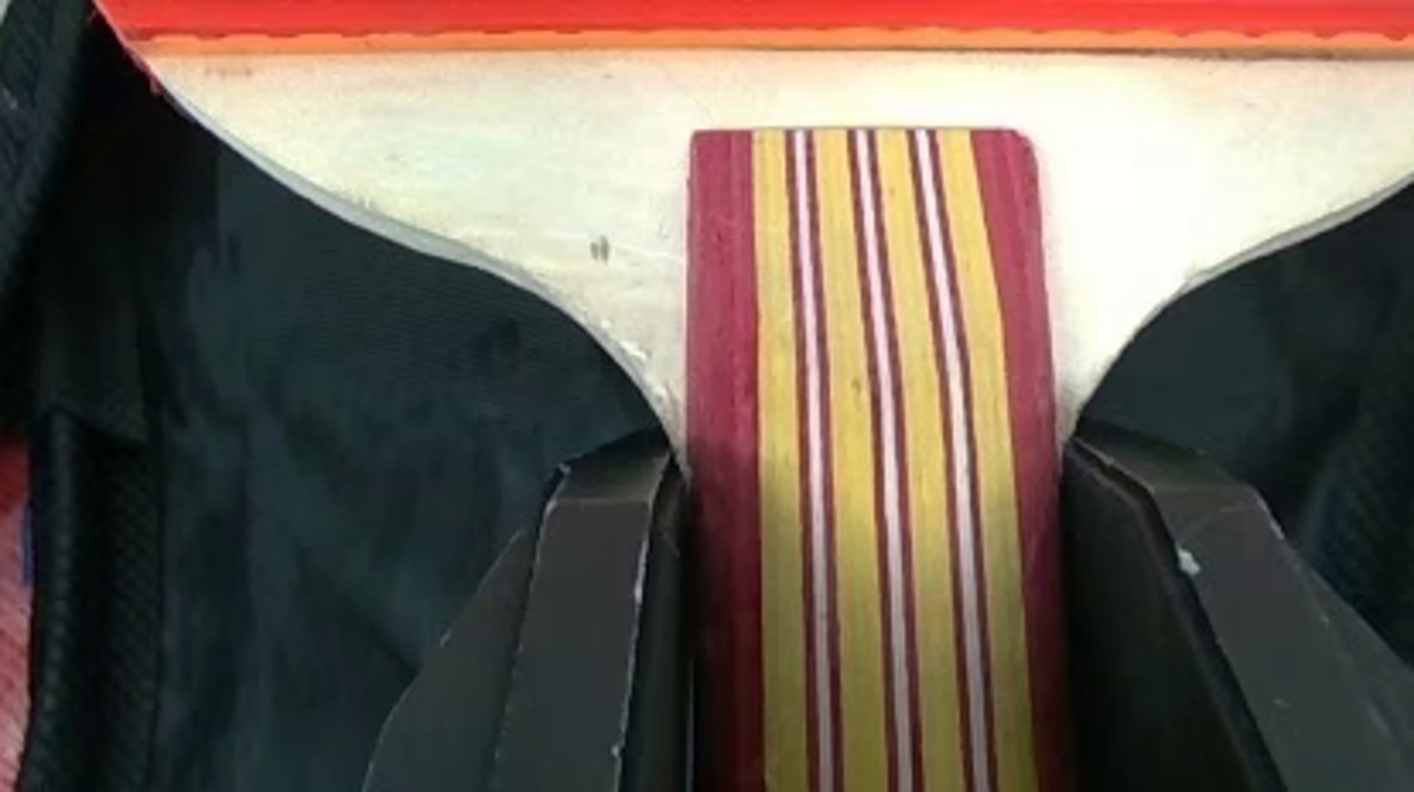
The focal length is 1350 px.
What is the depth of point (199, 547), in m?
0.13
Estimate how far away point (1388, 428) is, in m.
0.12
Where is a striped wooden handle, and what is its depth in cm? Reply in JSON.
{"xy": [879, 356], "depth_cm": 9.1}
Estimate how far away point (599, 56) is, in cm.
10.4
